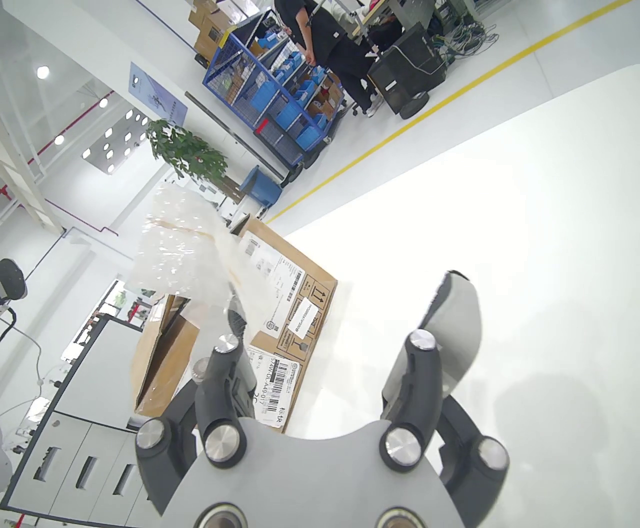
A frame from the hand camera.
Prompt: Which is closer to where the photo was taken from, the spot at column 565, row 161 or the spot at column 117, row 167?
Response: The spot at column 565, row 161

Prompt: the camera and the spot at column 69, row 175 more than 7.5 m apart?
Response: No

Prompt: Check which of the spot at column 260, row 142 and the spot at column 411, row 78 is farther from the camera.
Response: The spot at column 260, row 142

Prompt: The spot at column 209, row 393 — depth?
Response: 0.07 m

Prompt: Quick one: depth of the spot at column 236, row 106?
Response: 3.29 m

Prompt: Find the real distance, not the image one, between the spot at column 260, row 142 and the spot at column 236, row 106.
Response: 0.56 m

